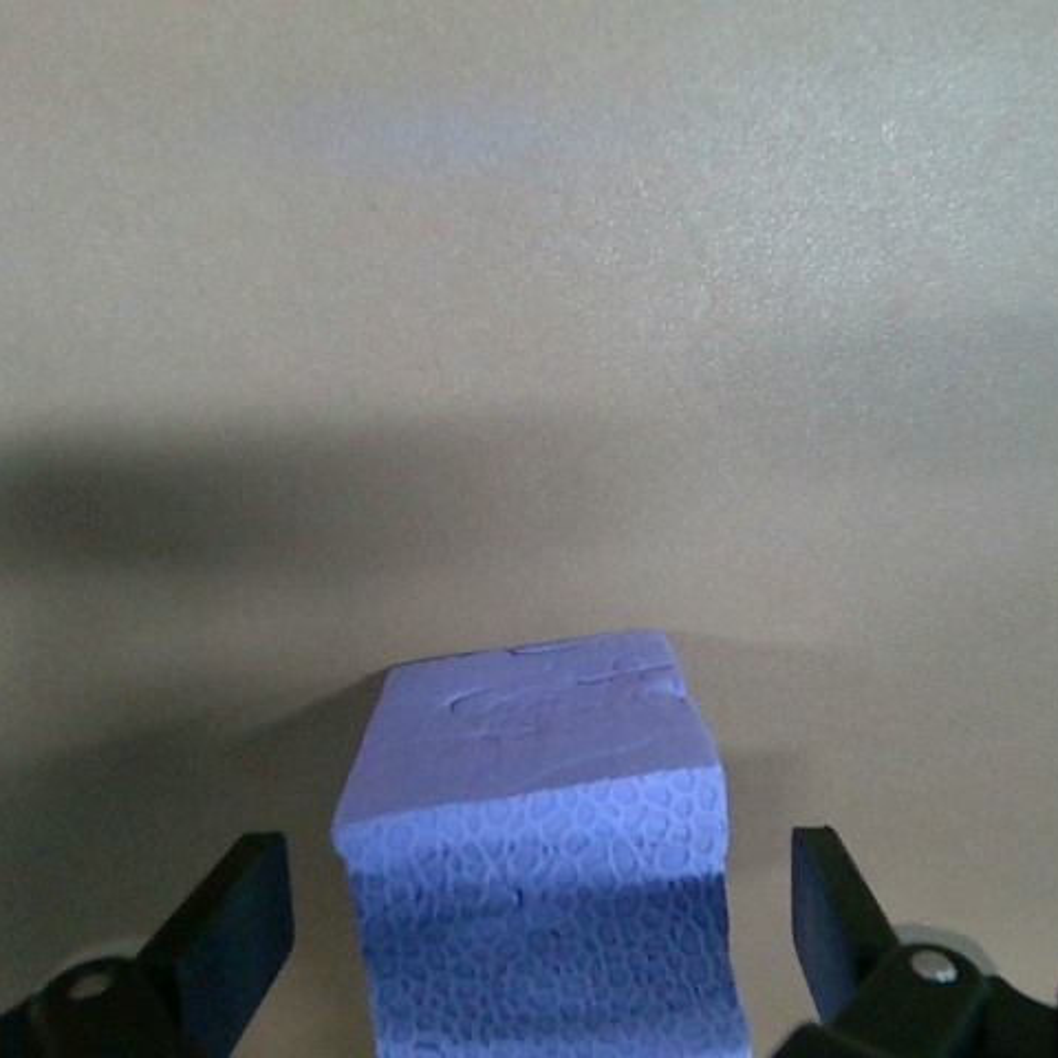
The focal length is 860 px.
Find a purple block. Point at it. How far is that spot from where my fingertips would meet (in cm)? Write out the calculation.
Where the fingertips would meet: pixel (543, 843), depth ≈ 16.4 cm
Purple block: pixel (534, 814), depth ≈ 12.2 cm
Ahead = object depth − fingertip depth = 12.2 − 16.4 = -4.2 cm
Right of the fingertips ≈ 0.1 cm
Down from the fingertips ≈ -1.9 cm
Distance = √(ahead² + right² + down²) = √((-4.2)² + 0.1² + (-1.9)²) = 4.6 cm
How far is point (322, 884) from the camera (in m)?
0.185
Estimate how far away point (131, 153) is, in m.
0.158
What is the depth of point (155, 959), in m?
0.112
